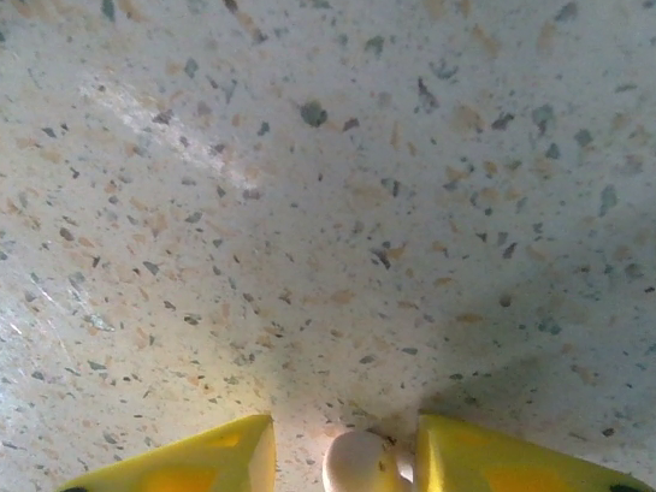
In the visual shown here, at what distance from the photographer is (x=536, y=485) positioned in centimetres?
6.8

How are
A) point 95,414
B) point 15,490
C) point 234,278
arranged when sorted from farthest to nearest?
1. point 15,490
2. point 95,414
3. point 234,278

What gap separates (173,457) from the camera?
0.233ft

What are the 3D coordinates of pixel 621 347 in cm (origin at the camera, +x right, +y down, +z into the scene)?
(4.8, 1.6, 7.4)

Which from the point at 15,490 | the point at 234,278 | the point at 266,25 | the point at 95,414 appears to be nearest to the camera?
the point at 266,25

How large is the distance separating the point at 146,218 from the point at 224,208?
0.015m

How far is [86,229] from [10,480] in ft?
0.334

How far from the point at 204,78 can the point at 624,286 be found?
0.069 m

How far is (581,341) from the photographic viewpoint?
7.5 centimetres

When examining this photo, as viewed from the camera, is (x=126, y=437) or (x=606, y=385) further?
(x=126, y=437)

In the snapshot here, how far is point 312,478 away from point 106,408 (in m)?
0.051

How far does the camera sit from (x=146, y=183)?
0.077 metres

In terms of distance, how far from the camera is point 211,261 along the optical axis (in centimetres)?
8.2

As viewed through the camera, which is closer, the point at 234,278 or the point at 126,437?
the point at 234,278

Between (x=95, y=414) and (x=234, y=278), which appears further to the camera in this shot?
(x=95, y=414)

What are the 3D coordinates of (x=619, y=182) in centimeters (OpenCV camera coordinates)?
(3.9, -0.9, 6.2)

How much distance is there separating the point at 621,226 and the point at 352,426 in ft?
0.204

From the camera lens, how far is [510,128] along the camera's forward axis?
0.062 metres

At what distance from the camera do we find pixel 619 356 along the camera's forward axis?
75 mm

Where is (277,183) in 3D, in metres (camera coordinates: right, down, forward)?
(-0.008, -0.009, 0.073)

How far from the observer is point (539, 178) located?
0.064m

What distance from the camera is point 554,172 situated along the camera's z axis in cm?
6.3

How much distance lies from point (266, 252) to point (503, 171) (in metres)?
0.039
